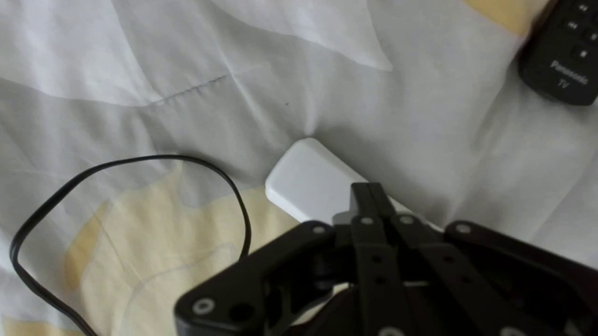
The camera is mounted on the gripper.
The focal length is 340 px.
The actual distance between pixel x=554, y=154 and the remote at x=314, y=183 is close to 0.157 metres.
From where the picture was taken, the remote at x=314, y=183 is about 0.206 metres away.
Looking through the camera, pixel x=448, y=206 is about 0.229 metres away.
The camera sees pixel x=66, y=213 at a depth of 0.223 metres.
